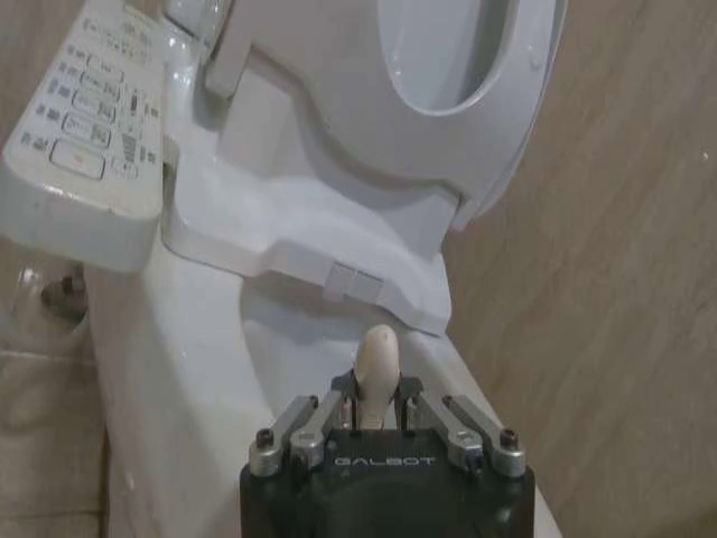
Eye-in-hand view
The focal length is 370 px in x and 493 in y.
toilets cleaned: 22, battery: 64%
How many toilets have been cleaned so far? 22 toilets have been cleaned so far.
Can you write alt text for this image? A black robot gripper holds a pale, rounded object over a white toilet with a control panel on its side.
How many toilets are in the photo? Just one.
The point at <426, 231> or the point at <365, 453>, which one's closer? That would be the point at <365, 453>.
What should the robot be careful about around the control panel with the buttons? Avoid bumping or pressing its buttons by accident, and keep it from getting too wet.
which one closer to camera, the point at <521, 61> or the spot @ <376, 356>? The spot @ <376, 356> is nearer.
